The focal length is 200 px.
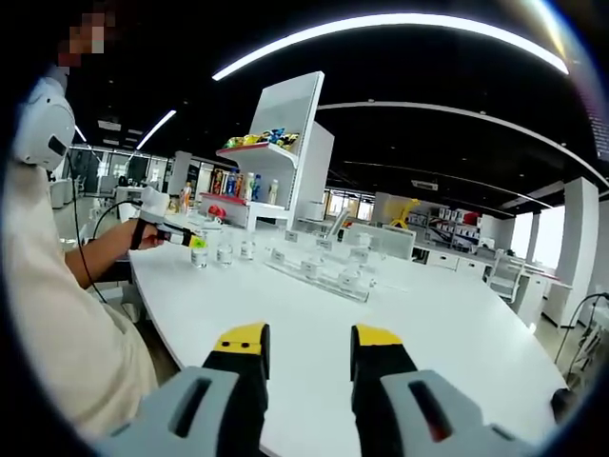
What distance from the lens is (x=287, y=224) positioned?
1415 millimetres

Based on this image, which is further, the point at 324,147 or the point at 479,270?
the point at 324,147

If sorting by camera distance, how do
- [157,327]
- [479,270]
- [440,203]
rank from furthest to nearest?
1. [440,203]
2. [479,270]
3. [157,327]

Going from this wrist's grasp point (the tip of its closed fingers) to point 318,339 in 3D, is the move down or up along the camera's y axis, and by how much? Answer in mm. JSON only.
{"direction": "down", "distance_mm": 121}

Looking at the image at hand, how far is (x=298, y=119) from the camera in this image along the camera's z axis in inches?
53.93

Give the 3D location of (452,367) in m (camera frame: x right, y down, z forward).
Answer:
(0.229, 0.228, 0.210)

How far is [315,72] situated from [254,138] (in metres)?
0.769

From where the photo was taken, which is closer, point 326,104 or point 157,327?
point 157,327

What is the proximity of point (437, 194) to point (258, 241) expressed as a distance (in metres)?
5.541

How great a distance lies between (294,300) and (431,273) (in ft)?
2.685

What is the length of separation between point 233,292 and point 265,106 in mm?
1807

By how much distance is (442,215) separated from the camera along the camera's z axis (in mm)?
4878

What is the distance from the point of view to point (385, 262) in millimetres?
990

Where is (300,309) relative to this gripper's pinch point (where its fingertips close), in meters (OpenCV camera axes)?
(-0.036, 0.105, 0.248)

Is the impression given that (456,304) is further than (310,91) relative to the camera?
No

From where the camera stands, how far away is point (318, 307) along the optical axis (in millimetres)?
398

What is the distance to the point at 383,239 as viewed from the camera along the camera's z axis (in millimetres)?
1296

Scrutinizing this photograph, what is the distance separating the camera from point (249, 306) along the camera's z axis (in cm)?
34.7

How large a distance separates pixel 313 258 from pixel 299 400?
1.337 feet

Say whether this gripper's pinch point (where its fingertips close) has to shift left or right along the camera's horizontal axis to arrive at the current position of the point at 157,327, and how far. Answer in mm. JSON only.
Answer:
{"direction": "left", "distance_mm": 240}

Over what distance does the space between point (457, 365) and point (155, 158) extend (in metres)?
7.228

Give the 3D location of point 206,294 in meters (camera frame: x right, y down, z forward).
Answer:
(-0.207, 0.129, 0.342)

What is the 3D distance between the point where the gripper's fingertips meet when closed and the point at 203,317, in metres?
0.249

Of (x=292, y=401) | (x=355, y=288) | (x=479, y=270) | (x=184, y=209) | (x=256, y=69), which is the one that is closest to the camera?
(x=292, y=401)

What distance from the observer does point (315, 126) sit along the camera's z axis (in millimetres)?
3350

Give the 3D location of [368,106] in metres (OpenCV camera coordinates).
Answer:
(0.891, -1.953, 2.692)

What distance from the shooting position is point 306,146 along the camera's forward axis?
138.2cm
